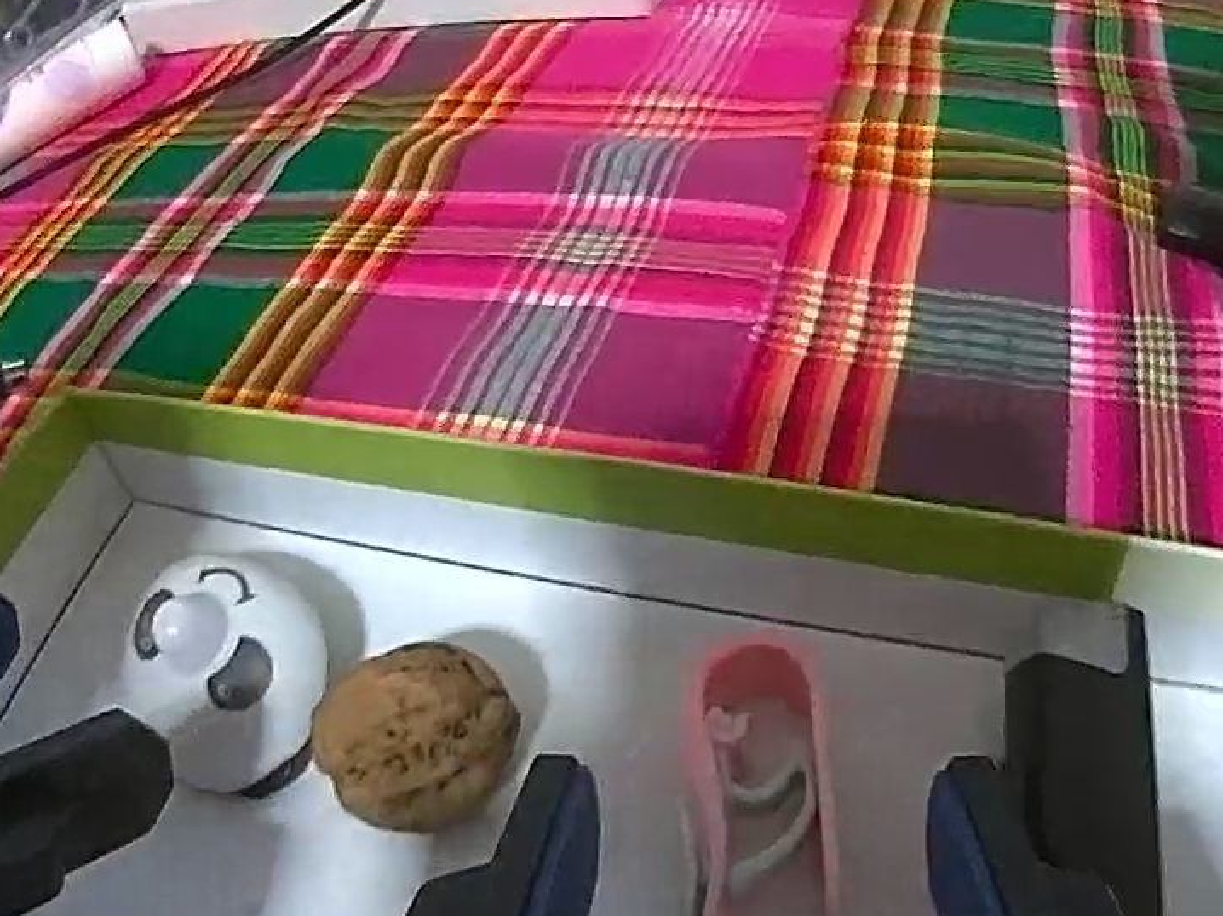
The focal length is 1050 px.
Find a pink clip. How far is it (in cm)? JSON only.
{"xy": [755, 736], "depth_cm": 14.8}
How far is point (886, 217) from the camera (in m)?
0.25
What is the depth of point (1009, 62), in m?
0.31
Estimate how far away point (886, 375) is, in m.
0.22
